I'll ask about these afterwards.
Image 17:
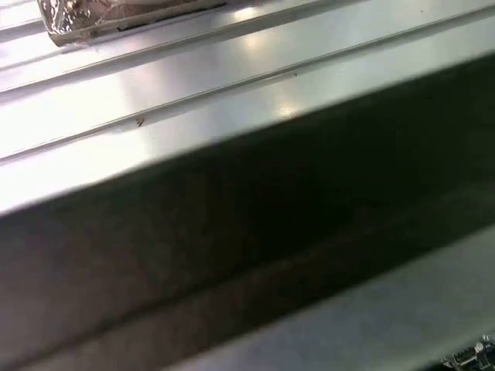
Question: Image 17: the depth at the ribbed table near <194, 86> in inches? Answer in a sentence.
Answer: The camera is 8.0 in from the ribbed table near <194, 86>.

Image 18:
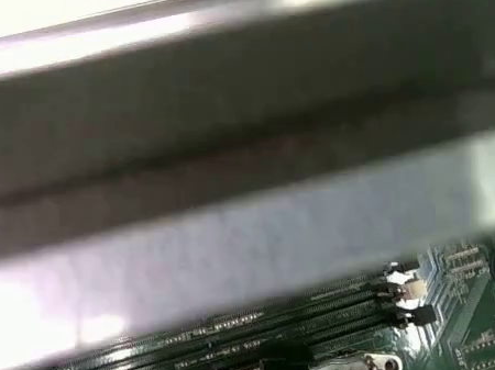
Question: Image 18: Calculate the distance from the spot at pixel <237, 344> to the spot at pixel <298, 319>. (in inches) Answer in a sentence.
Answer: It's about 1.0 in.

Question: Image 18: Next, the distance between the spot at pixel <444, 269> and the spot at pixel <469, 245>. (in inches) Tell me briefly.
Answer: Roughly 0.6 in.

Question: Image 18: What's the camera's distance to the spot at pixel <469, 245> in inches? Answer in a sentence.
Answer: The camera is 7.2 in from the spot at pixel <469, 245>.

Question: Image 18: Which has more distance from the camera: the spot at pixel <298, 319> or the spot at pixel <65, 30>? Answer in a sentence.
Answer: The spot at pixel <65, 30> is deeper.

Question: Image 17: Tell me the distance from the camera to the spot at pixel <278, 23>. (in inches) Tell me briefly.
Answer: Looks like 8.4 in.

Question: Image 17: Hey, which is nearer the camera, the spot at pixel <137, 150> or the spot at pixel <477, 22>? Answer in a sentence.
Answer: That's the spot at pixel <137, 150>.

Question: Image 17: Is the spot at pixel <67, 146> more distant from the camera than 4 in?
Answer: Yes

